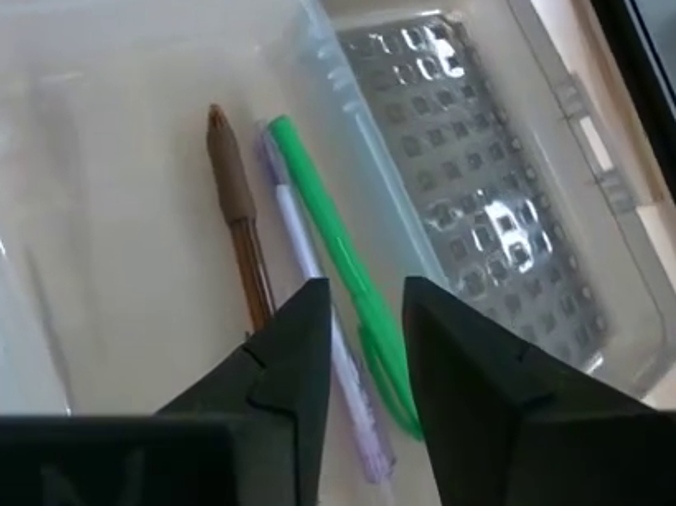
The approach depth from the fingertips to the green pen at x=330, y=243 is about 9.1 cm.
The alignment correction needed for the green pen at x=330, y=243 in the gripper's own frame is 0.9 cm to the left and 2.5 cm down.
